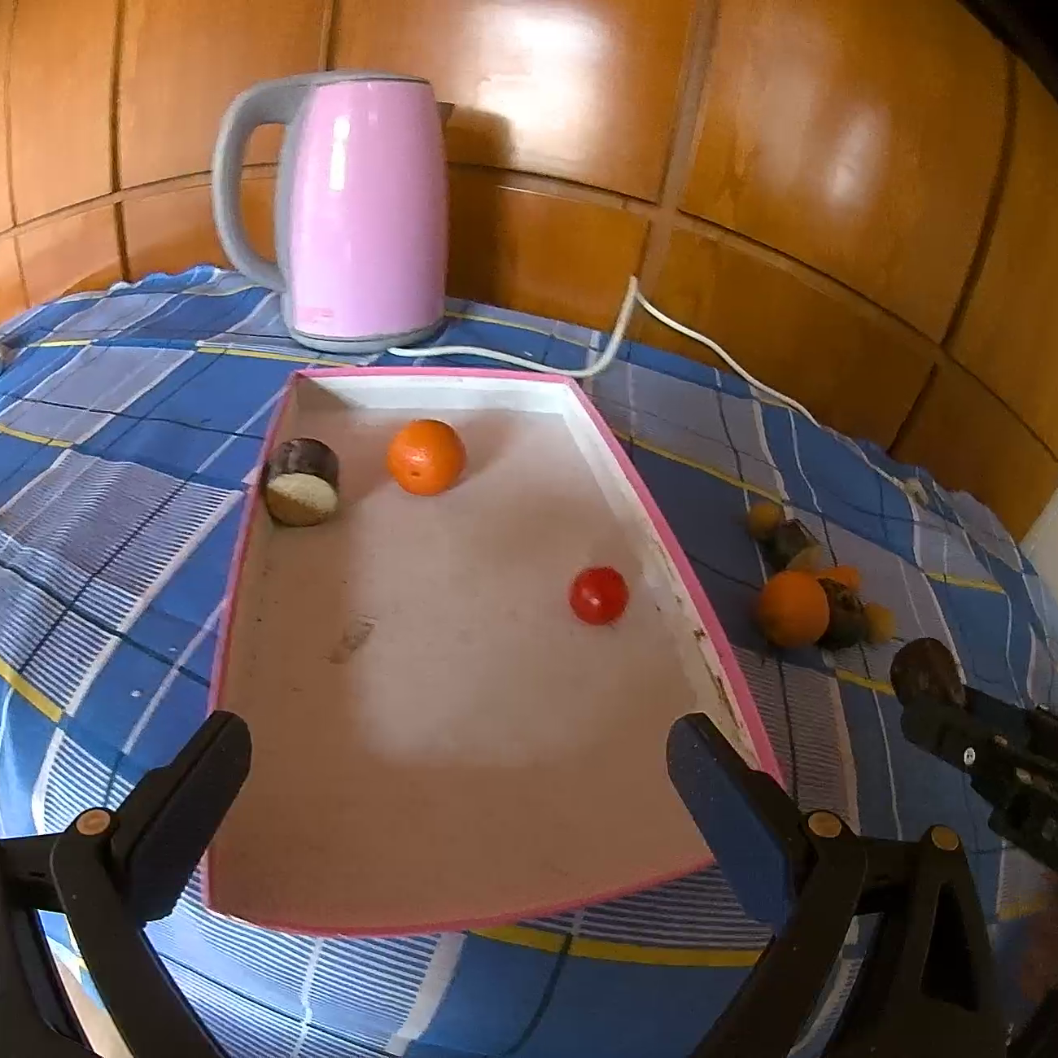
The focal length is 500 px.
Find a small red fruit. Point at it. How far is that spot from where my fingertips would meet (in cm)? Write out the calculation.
Where the fingertips would meet: at (456, 698), depth ≈ 13.1 cm
Small red fruit: at (598, 594), depth ≈ 19.8 cm
Ahead = object depth − fingertip depth = 19.8 − 13.1 = 6.7 cm
Right of the fingertips ≈ 5.8 cm
Down from the fingertips ≈ -2.4 cm
Distance = √(ahead² + right² + down²) = √(6.7² + 5.8² + (-2.4)²) = 9.2 cm
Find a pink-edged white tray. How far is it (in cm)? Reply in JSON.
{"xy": [657, 520], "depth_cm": 22.4}
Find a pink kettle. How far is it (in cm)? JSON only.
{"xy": [355, 216], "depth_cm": 29.4}
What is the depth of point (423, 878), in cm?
13.5
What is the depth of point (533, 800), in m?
0.156
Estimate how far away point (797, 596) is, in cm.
20.4
